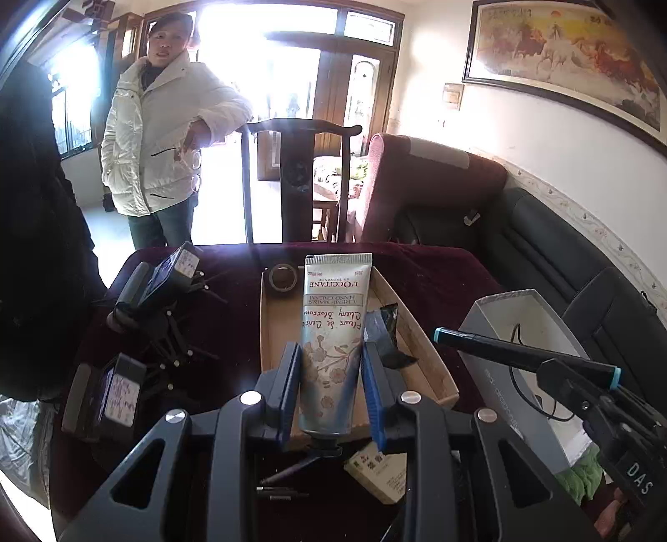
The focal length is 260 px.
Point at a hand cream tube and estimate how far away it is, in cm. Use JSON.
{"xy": [337, 279], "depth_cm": 13.2}
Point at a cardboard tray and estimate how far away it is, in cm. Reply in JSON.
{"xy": [427, 377], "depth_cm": 30.3}
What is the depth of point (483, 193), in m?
1.40
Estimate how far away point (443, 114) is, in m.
1.95
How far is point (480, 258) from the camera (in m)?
1.39
